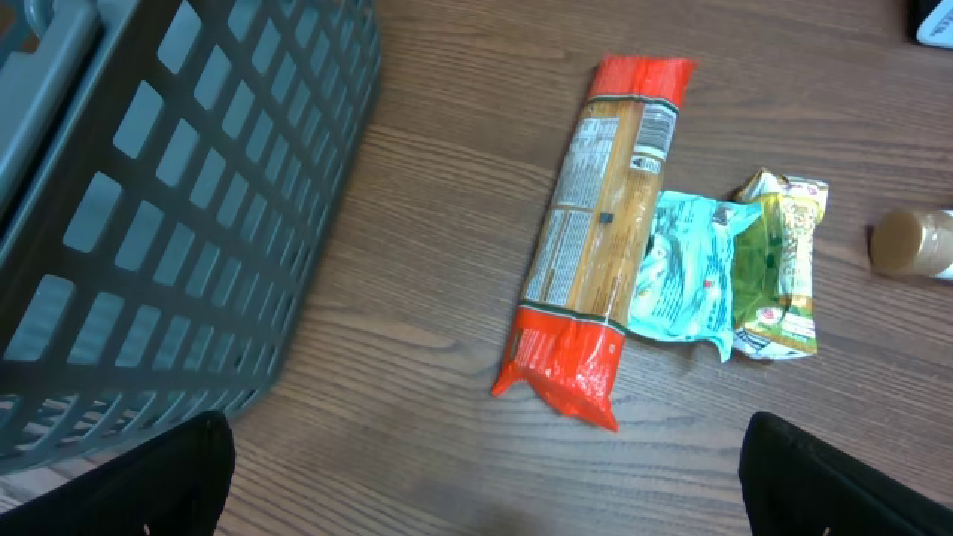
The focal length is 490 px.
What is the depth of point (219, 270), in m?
0.24
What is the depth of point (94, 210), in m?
0.16
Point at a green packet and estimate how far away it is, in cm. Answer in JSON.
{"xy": [772, 311], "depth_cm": 31.7}
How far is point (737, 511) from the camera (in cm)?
32.7
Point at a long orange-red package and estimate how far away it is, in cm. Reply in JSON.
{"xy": [568, 337], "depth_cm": 32.5}
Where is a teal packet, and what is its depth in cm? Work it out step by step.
Pixel: (679, 310)
Edge pixels: (643, 260), (730, 280)
Size in pixels = sqrt((730 - 643)**2 + (280 - 260)**2) = 89 px
True size ~ 5.9 cm
Distance = focal length * true size / size in pixels = 490 * 5.9 / 89 = 32.5 cm
